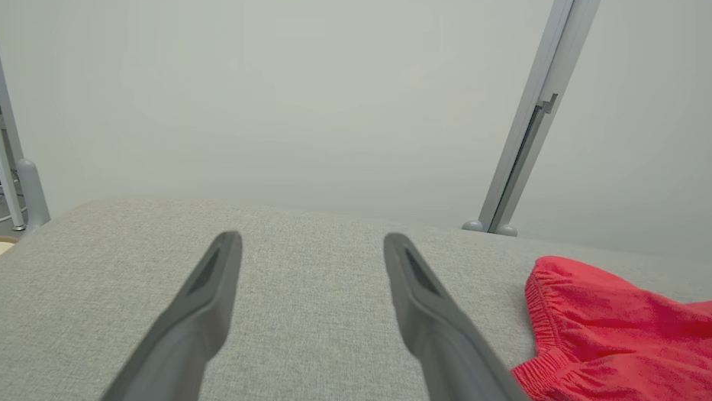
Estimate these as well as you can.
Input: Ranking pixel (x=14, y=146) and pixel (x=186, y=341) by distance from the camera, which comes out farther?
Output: pixel (x=14, y=146)
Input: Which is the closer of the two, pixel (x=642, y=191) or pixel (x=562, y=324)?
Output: pixel (x=562, y=324)
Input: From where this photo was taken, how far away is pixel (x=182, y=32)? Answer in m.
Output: 0.654 meters
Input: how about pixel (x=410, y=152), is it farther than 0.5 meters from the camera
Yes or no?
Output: yes
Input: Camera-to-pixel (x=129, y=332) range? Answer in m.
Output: 0.253 meters
